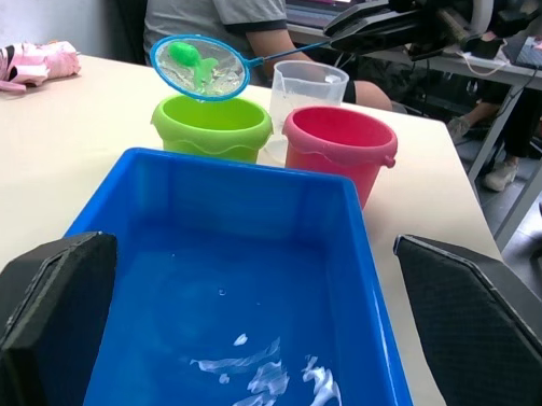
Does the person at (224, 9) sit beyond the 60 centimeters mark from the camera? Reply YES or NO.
YES
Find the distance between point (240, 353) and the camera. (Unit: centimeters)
around 26.4 centimeters
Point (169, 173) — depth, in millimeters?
around 345 millimeters
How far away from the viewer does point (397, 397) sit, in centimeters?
around 18.1 centimeters
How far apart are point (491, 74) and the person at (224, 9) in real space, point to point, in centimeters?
around 75.1 centimeters
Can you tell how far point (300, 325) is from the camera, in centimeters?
around 29.2 centimeters
